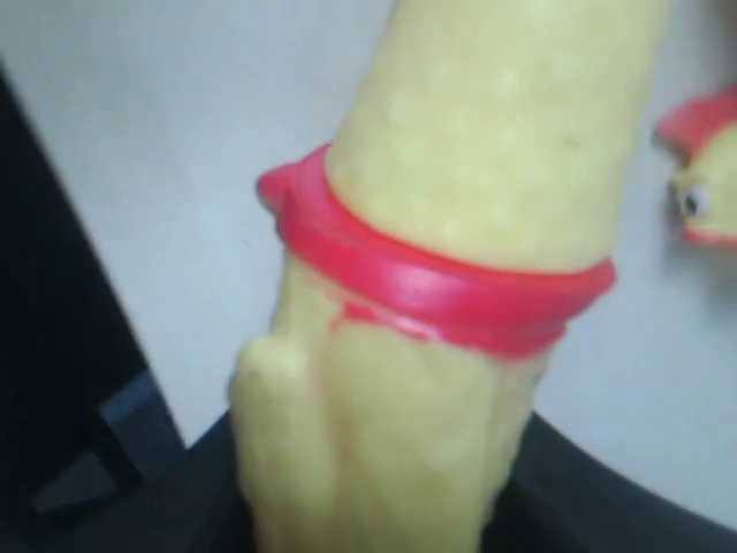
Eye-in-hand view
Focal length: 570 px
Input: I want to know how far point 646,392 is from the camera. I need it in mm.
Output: 291
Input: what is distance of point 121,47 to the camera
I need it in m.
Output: 0.215
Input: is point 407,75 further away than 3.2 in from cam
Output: no
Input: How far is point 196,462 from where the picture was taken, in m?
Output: 0.074
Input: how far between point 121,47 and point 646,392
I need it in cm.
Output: 28.7
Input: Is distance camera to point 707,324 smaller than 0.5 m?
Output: yes
